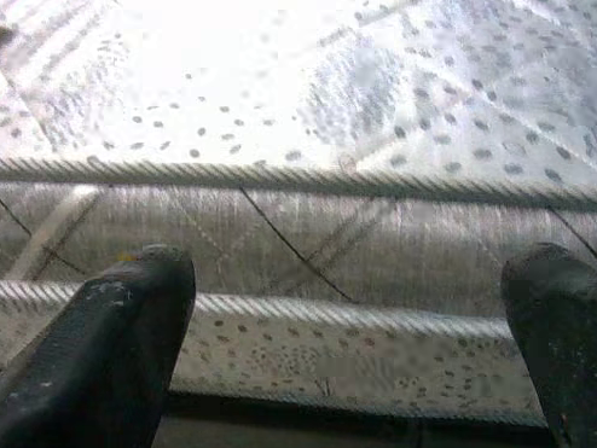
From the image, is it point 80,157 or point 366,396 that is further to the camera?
point 366,396

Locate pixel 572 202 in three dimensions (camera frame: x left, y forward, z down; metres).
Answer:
(-0.124, 0.217, -0.010)

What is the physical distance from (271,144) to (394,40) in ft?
0.390

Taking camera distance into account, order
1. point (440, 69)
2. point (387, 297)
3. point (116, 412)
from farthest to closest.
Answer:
point (440, 69) → point (387, 297) → point (116, 412)

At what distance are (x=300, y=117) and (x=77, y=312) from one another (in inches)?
8.59

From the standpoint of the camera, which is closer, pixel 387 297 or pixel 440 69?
pixel 387 297

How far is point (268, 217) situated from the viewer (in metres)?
0.241

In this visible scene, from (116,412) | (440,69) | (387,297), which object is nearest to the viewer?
(116,412)

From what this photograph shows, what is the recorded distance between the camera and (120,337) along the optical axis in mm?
66

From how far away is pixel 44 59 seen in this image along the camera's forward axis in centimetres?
34.6

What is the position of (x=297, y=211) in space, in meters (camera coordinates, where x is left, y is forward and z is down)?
(0.000, 0.238, -0.006)

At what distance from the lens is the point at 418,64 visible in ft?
0.962

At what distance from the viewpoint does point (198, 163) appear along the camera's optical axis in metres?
0.257

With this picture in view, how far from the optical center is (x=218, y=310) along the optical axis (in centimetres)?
26.6

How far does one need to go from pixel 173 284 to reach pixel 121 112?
233 millimetres

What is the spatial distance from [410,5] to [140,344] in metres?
0.332

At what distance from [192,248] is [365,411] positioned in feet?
0.627

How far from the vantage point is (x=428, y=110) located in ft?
0.871

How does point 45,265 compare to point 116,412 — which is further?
point 45,265

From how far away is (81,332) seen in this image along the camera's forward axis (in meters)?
0.065

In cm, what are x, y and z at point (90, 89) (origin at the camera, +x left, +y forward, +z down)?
(13.0, 31.5, -8.3)

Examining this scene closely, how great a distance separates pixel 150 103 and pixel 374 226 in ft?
0.519

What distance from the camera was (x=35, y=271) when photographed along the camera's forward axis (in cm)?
28.1
